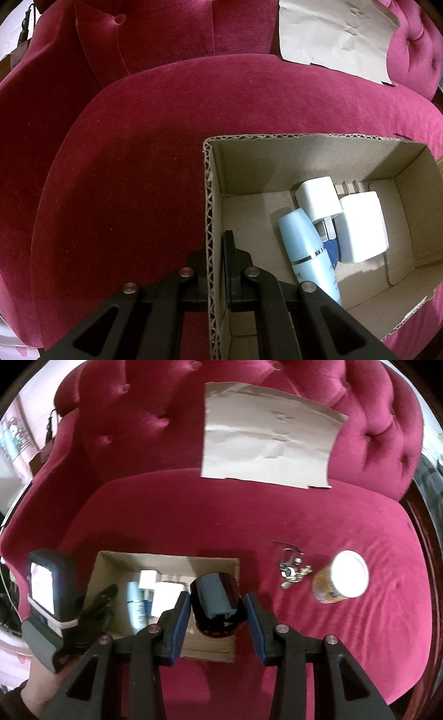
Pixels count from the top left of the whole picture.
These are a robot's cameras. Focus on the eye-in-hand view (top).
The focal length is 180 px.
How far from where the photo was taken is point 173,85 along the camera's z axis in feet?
0.781

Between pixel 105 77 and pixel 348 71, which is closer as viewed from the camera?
pixel 348 71

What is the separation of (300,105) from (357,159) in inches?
4.57

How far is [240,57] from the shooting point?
0.268m

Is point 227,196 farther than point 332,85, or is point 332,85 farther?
point 332,85

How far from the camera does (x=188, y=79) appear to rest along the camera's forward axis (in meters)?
0.244

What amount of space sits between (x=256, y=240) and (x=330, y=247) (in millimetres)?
58

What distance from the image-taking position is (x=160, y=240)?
0.133 metres

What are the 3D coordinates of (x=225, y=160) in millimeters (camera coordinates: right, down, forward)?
(2, -11, 104)

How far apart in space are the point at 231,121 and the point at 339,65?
27.6 cm

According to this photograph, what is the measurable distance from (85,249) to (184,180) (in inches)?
4.87

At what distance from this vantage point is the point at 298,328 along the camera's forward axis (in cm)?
5.2

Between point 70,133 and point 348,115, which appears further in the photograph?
point 70,133

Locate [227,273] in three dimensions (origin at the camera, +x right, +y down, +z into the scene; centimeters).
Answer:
(0.3, 4.4, 7.7)

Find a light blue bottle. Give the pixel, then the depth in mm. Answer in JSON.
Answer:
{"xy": [303, 242], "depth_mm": 104}

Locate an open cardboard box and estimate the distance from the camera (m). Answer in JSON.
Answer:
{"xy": [279, 162], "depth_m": 0.109}

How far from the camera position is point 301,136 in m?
0.089

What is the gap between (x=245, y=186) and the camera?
0.130 metres

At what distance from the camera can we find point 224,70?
247mm
